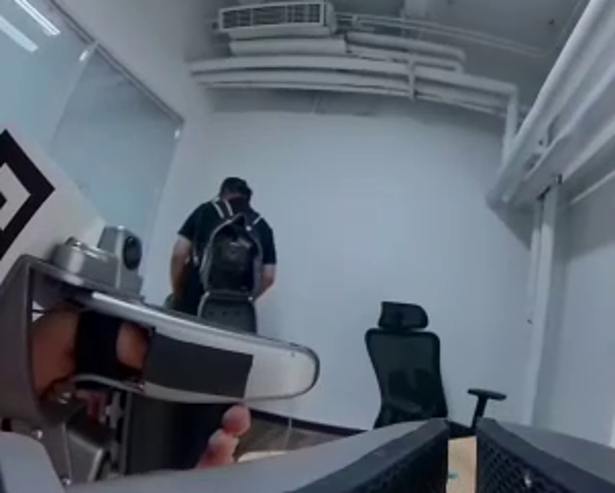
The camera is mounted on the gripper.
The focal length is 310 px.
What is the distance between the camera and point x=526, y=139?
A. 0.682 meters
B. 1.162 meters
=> B
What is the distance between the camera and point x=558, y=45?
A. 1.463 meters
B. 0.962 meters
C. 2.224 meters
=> A
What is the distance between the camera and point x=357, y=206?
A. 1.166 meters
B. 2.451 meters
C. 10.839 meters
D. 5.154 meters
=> B
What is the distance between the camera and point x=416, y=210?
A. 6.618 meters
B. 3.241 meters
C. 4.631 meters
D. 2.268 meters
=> D
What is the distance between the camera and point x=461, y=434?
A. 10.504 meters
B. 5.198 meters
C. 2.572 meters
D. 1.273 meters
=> D
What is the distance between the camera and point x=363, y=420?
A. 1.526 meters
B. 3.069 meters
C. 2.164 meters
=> C
